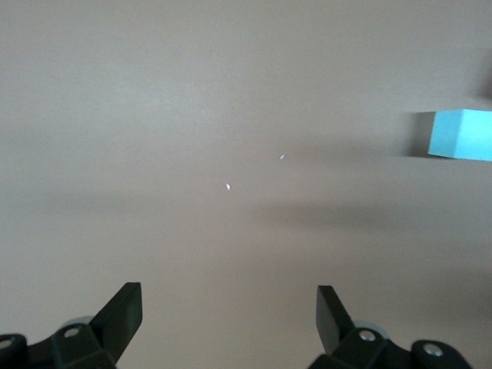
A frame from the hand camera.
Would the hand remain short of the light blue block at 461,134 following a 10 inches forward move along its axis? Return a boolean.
false

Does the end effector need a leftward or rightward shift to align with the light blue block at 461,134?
right

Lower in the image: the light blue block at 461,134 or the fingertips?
the fingertips

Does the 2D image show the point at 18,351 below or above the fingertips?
below

